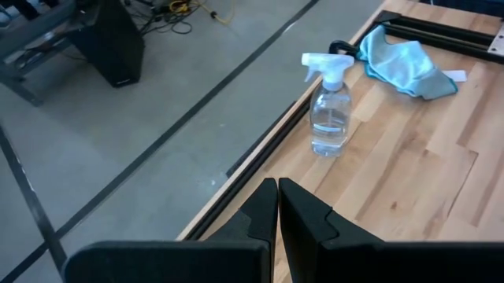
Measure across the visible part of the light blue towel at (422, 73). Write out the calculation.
Physical size ≈ 26.4 cm
Endpoints: (361, 42), (456, 91)
Size in the image = √((456 − 361)² + (91 − 42)²) = 107 px
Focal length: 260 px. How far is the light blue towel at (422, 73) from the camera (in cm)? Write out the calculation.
Distance = focal length × physical size / size in the image = 260 × 26.4 / 107 = 64.1 cm
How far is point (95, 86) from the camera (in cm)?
237.0
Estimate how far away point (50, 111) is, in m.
2.31
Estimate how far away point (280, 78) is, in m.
1.98
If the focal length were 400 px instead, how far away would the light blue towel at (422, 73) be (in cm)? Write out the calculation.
Distance = focal length × physical size / size in the image = 400 × 26.4 / 107 = 98.7 cm
